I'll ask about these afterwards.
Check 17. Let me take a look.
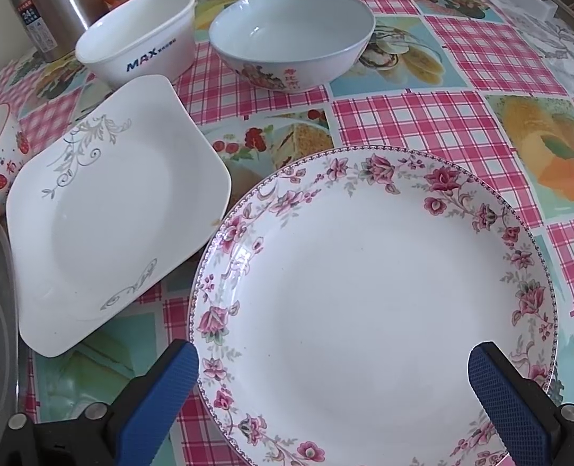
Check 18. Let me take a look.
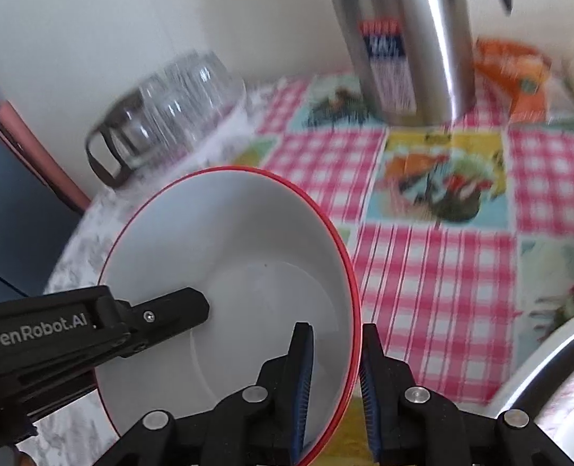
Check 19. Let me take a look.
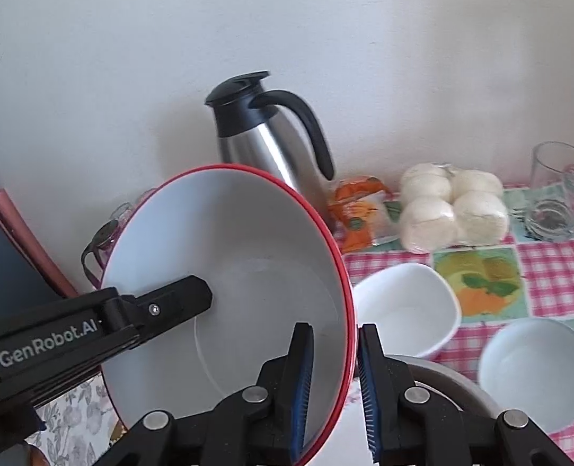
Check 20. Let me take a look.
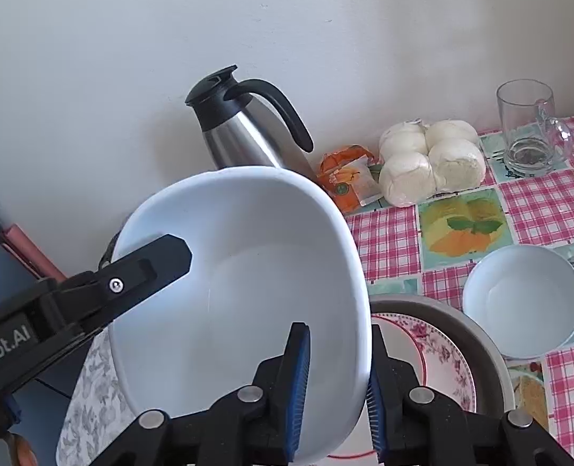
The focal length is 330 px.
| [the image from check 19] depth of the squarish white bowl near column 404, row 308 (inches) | 14 |
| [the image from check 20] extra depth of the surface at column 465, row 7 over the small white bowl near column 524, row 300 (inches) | 4 |
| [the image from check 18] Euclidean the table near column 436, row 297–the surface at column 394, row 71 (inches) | 8 |
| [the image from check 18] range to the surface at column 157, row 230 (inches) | 5 |
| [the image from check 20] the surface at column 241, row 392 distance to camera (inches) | 3 |
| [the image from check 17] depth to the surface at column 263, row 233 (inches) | 7 |
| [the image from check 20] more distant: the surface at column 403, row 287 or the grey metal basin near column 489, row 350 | surface at column 403, row 287 |
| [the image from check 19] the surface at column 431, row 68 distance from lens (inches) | 16 |
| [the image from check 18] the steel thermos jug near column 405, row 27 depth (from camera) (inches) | 9 |
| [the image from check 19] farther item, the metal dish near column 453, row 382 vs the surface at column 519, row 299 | surface at column 519, row 299 |
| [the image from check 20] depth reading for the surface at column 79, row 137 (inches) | 28 |
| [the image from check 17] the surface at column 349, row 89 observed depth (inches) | 9 |
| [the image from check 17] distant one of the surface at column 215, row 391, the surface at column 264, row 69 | surface at column 264, row 69 |
